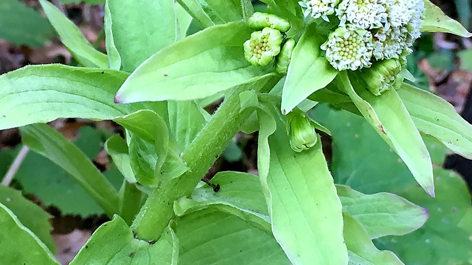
the thick green stem at pixel (195,164) ↔ the small floret at pixel (349,48) distance (centimetres)	3.4
